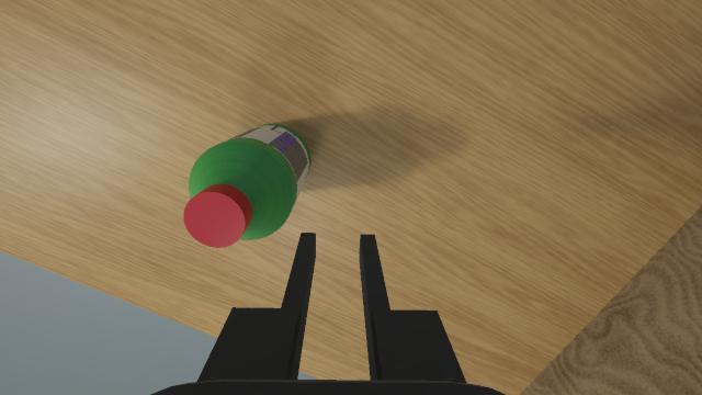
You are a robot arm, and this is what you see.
- distance from camera to the bottle seen at (246, 185)? A rough figure will do.
- About 17 centimetres.
- Does the spot at (1, 373) lie beyond 230 centimetres of the camera? (yes/no)
- No.
- Camera-to-spot at (287, 207) range? A rough figure will do.
- About 20 centimetres.
- How far off is the spot at (392, 215) from whoever took this picture? A rough figure will do.
- About 31 centimetres.
- Distance from camera: which is greater, the spot at (538, 111) or the spot at (588, 240)?
- The spot at (588, 240).
- From the camera, how far is the spot at (185, 2)? A rough figure will do.
- About 25 centimetres.
- What is the true 3D distance from the spot at (1, 373) to the bottle seen at (246, 185)? A rough figure will do.
- About 168 centimetres.
